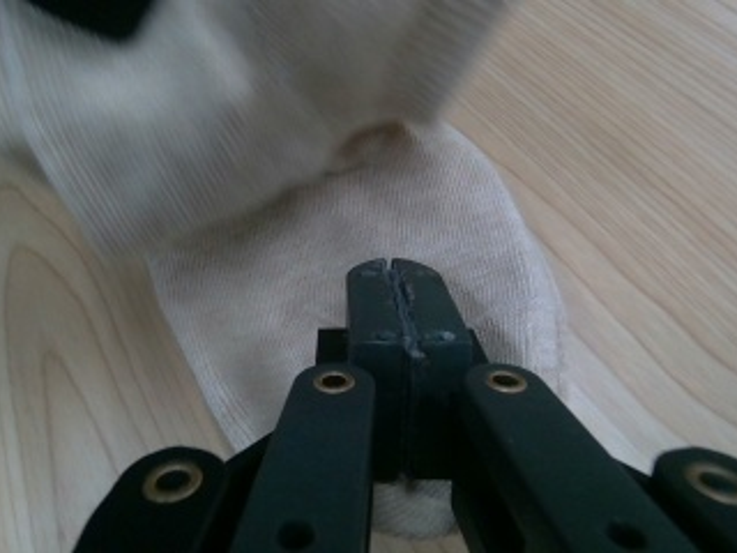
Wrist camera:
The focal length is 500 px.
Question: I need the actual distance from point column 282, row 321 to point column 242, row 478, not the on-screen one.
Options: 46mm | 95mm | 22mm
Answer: 46mm

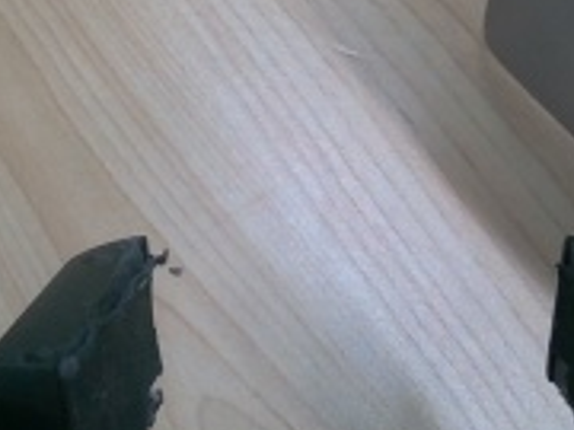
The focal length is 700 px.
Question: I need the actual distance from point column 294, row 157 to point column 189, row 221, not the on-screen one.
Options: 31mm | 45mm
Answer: 31mm

